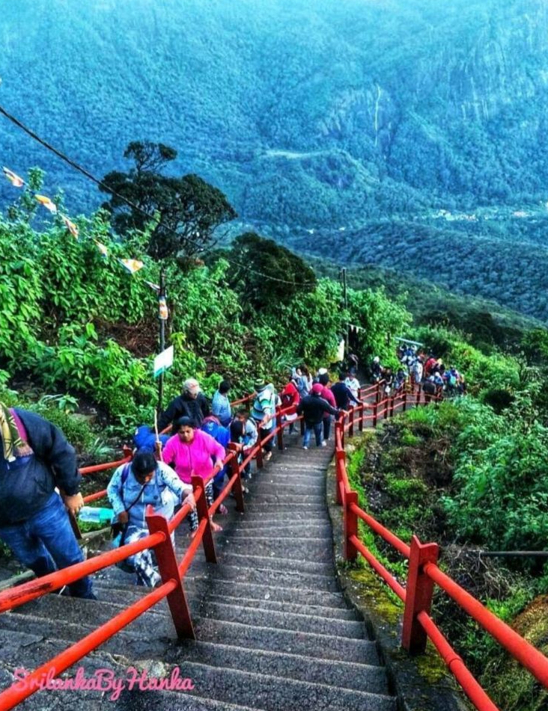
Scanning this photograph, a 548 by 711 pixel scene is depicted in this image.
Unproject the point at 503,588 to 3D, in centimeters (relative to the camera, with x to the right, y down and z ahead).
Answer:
(189, 193, 379)

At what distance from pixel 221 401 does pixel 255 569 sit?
3118mm

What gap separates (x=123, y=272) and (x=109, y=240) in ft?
2.44

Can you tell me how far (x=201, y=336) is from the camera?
1185cm

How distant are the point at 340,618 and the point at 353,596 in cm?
32

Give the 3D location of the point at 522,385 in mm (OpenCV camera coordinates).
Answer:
(6718, 812, 12504)

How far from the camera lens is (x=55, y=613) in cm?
282

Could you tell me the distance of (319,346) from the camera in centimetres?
1746

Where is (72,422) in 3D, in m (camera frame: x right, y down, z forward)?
(-2.76, 0.91, 6.40)

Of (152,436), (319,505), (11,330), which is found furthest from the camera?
(11,330)

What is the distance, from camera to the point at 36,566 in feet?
9.65

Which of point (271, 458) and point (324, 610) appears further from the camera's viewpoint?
point (271, 458)

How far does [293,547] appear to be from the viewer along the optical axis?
4.71 metres

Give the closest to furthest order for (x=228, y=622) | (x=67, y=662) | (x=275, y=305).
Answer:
(x=67, y=662) < (x=228, y=622) < (x=275, y=305)

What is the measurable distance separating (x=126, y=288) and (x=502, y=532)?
8.57 m

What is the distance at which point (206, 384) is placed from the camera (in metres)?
10.3

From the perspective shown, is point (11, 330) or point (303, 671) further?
point (11, 330)

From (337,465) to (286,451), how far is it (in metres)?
3.99

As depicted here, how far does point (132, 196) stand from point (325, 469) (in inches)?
595

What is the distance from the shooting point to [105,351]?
7.94 m

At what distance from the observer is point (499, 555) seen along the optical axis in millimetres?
4202

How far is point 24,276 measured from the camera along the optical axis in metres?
7.95

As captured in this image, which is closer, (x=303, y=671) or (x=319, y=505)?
(x=303, y=671)
